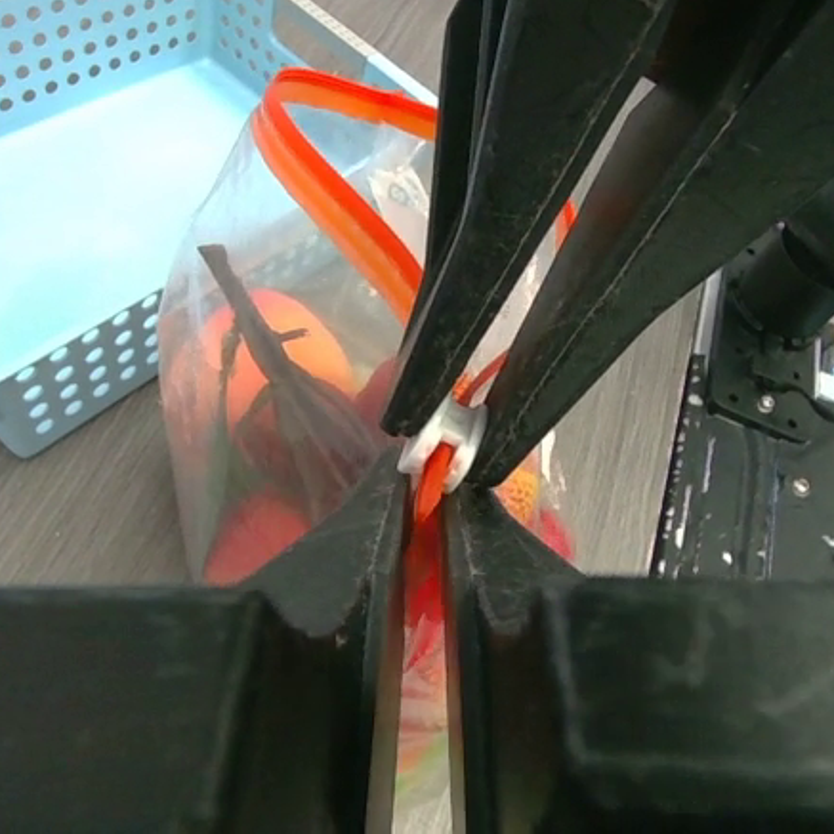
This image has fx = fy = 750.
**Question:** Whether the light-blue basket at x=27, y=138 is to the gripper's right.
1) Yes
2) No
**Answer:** 2) No

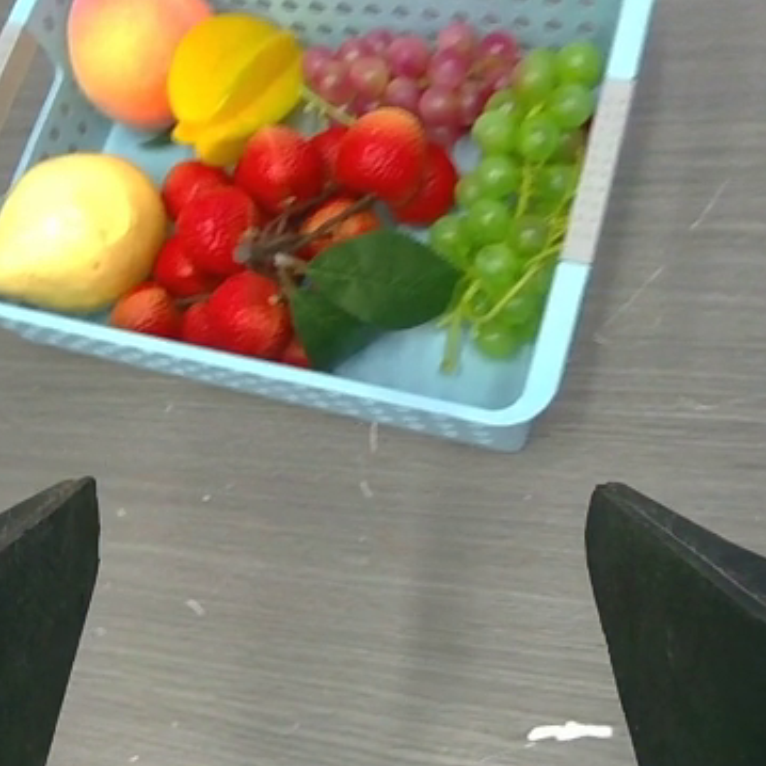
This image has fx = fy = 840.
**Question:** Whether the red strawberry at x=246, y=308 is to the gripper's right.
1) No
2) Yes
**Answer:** 1) No

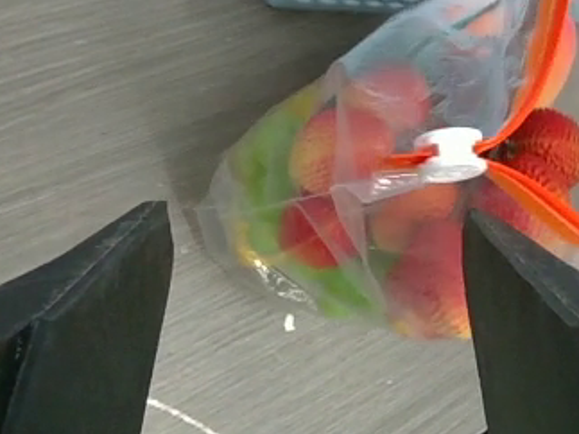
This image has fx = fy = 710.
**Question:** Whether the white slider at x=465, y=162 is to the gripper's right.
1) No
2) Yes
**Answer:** 2) Yes

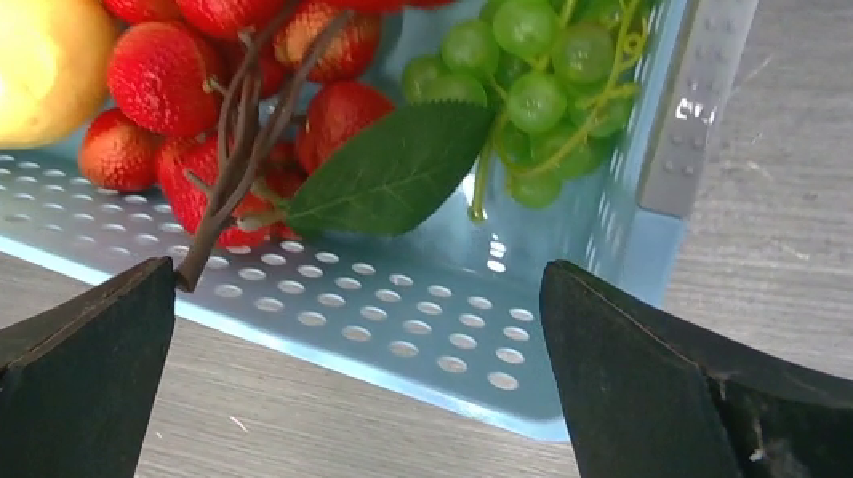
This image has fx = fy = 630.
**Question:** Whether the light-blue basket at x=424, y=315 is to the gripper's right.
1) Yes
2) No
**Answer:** 1) Yes

